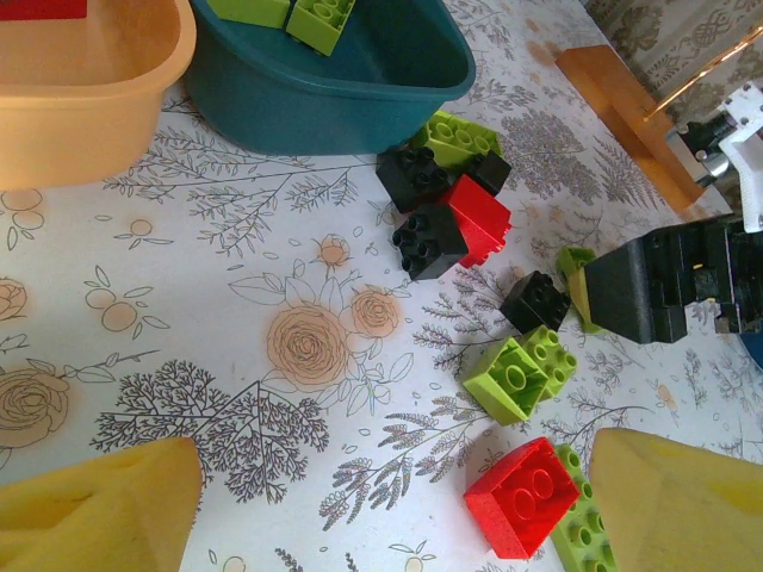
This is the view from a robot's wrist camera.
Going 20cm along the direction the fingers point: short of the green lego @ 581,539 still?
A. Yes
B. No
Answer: B. No
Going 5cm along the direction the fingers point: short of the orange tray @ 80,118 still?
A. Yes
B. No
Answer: A. Yes
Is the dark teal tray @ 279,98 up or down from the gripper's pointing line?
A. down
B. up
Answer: B. up
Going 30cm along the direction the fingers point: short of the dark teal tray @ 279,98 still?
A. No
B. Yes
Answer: A. No
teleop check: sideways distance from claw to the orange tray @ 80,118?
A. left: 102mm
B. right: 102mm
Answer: A. left: 102mm
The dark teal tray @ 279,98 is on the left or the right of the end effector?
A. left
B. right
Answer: A. left
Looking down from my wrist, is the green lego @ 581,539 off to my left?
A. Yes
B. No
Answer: B. No
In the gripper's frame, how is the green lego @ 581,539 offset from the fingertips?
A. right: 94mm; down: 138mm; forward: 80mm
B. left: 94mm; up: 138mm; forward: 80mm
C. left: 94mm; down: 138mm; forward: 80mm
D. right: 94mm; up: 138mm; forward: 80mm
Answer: A. right: 94mm; down: 138mm; forward: 80mm
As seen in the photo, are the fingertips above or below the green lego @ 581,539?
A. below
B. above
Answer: B. above
